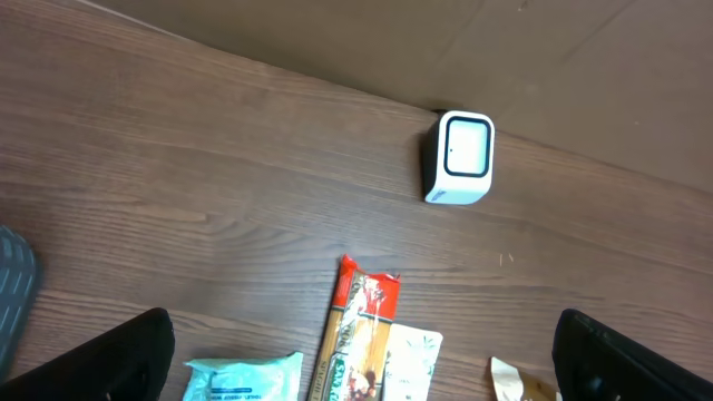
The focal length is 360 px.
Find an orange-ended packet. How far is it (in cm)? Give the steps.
Pixel: (348, 378)
Edge pixels: (327, 327), (387, 340)
Apparent size = sqrt((387 - 327)^2 + (340 - 327)^2) = 61 px
Actual size ≈ 7.8 cm
Distance from the camera = focal length * actual size / apparent size = 360 * 7.8 / 61 = 46.0 cm
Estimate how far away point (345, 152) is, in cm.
55.6
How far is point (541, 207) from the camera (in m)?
0.620
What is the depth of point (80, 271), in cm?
42.3
